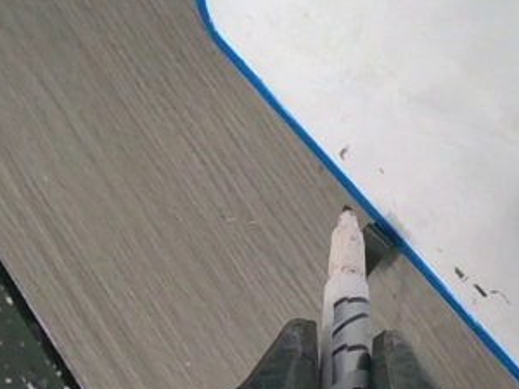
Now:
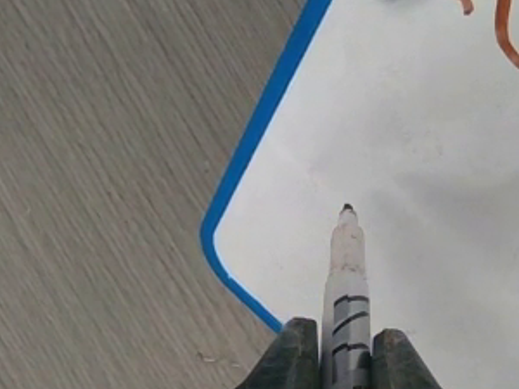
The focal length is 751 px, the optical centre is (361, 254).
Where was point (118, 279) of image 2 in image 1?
[152, 156]
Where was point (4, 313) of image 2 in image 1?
[69, 195]
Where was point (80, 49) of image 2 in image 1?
out of view
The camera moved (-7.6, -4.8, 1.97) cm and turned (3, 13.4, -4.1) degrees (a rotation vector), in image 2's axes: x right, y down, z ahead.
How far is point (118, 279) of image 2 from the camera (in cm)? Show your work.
Match in image 1: (152, 156)
Lens distortion: small
Without the rotation = (152, 156) rotated by (-3, -13.4, 4.1) degrees = (-45, 165)
Disparity in x = -45 − 118 = -163 px
Pixels from centre = -45 − 361 = -406 px
Depth = (focal length × move right − pixels from centre × move ahead) / disparity = (751 × (-7.6) − (-406) × 1.97) / (-163) = (-5707.6 − (-799.82)) / (-163) = -4907.78 / (-163) = 30.1 cm
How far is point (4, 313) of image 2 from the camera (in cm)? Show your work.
Match in image 1: (69, 195)
Lens distortion: small
Without the rotation = (69, 195) rotated by (-3, -13.4, 4.1) degrees = (-152, 199)
Disparity in x = -152 − 4 = -156 px
Pixels from centre = -152 − 361 = -513 px
Depth = (focal length × move right − pixels from centre × move ahead) / disparity = (751 × (-7.6) − (-513) × 1.97) / (-156) = (-5707.6 − (-1010.61)) / (-156) = -4696.99 / (-156) = 30.1 cm
